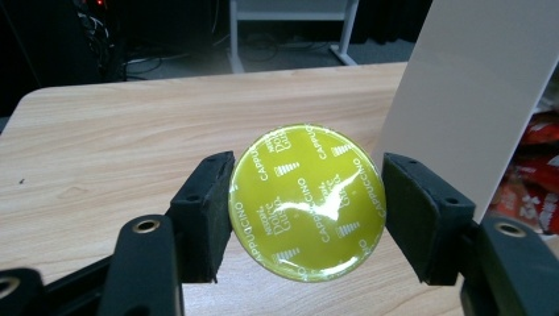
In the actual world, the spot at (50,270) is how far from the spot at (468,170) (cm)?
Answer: 29.0
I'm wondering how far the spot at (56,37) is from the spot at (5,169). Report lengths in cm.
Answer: 115.1
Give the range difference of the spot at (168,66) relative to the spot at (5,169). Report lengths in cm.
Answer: 141.2
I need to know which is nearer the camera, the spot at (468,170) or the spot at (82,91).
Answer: spot at (468,170)
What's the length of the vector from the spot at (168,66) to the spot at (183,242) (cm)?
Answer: 180.1
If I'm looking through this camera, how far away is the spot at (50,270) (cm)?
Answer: 19.4
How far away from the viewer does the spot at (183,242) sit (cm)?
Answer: 7.1
